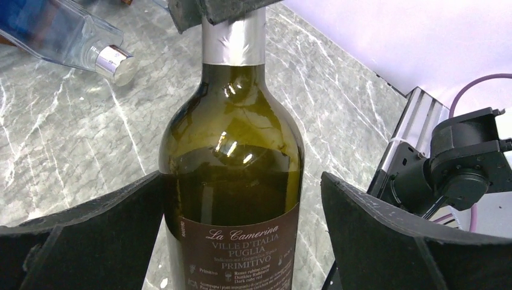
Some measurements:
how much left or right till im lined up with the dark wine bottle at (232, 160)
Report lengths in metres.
left: 0.003

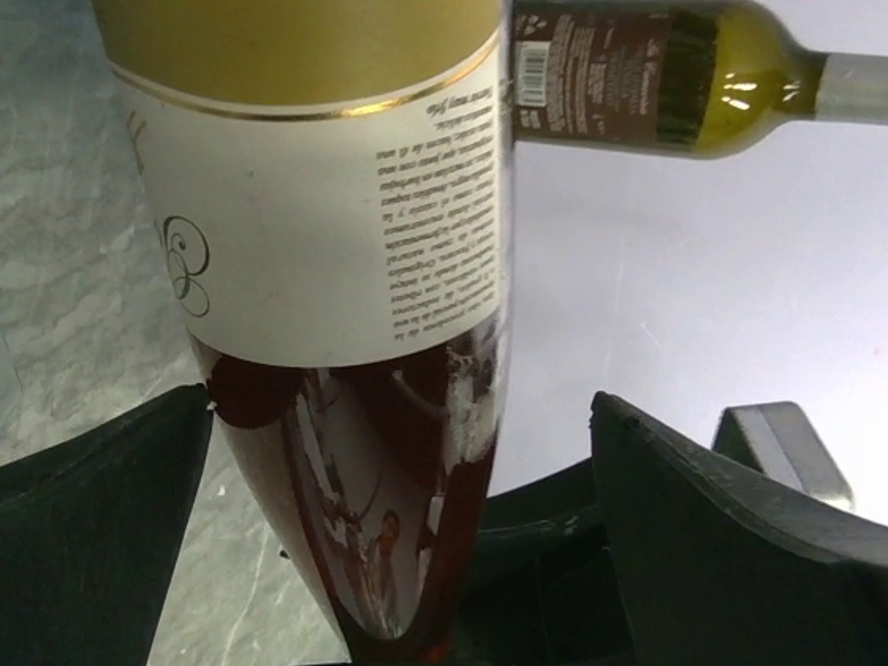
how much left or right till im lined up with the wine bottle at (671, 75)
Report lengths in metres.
right: 0.114

